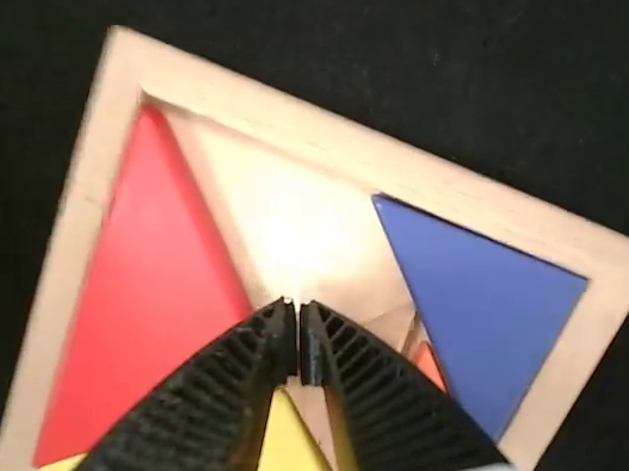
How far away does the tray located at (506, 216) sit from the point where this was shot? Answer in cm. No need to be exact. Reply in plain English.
The tray located at (506, 216) has a depth from the camera of 11 cm.
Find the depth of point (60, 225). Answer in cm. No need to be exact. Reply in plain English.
The distance between the lens and point (60, 225) is 12 cm.
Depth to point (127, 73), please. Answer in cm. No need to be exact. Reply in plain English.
Point (127, 73) sits 11 cm from the camera.
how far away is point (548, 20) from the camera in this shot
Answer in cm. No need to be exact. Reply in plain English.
In camera coordinates, point (548, 20) has a depth of 11 cm.
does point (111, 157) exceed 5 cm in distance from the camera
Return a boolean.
True
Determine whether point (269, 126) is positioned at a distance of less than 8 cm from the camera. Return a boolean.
False
